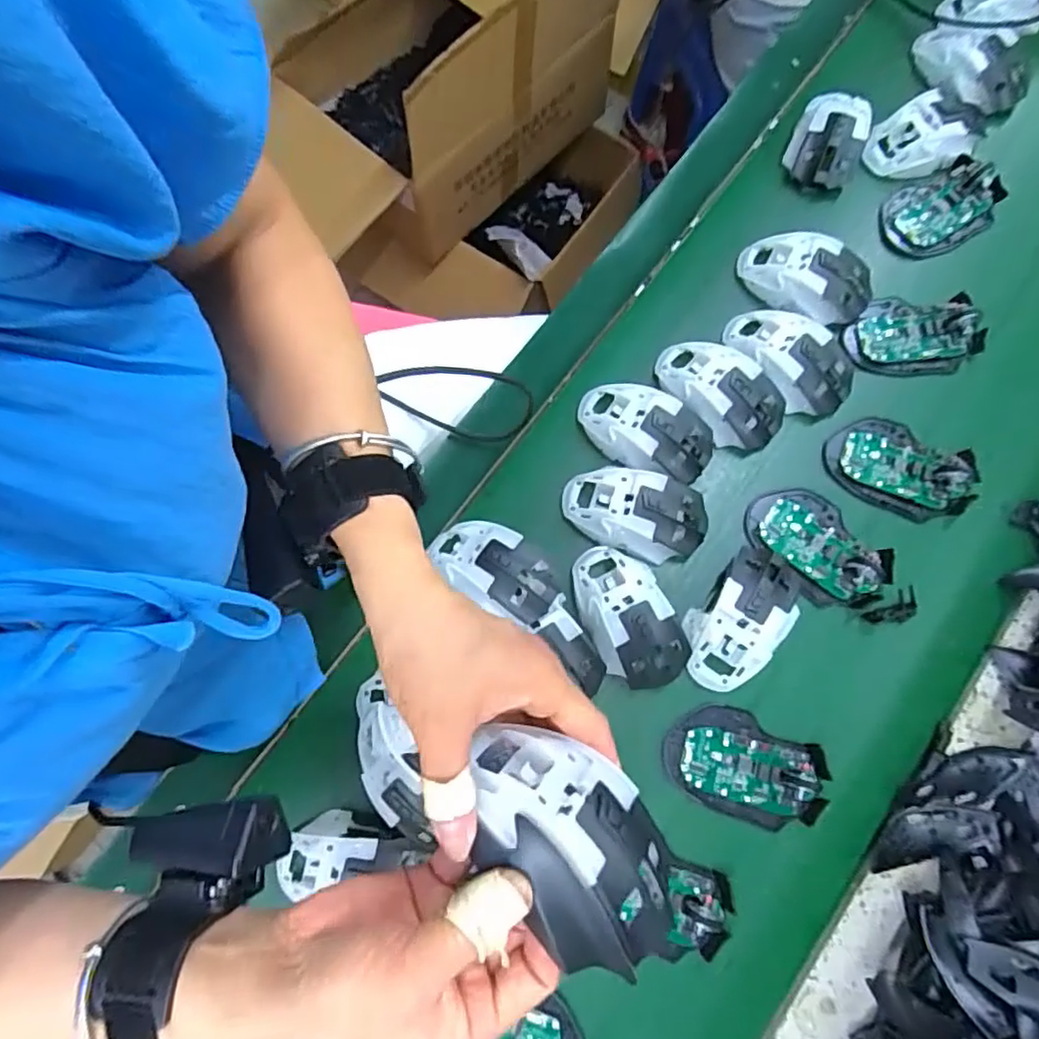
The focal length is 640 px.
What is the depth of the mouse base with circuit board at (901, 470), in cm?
52.8
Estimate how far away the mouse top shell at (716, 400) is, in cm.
54.7
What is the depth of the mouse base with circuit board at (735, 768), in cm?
47.6
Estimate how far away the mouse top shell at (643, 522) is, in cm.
52.1
